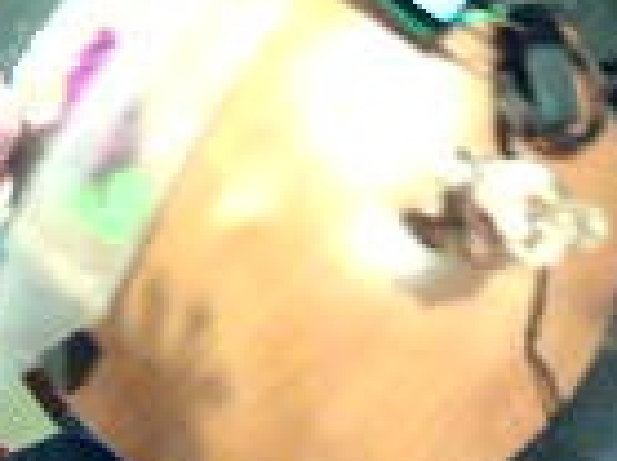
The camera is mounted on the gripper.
Please tell me the depth of the point at [415, 281] as seen from the camera. Answer in millimetres. 343mm
How far back from the lens is the point at [401, 263], in millimetres? 342mm
What's the z-distance of the point at [326, 294] from the camera, in millimetres? 341mm
how far is the point at [415, 281] from the point at [215, 312] in real life
Answer in millimetres. 192mm
Please tell me the depth of the point at [241, 365] as seen from the camera. Answer in millimetres. 343mm
How far does the point at [415, 64] lie from the point of view of this shot, in millimetres? 335mm
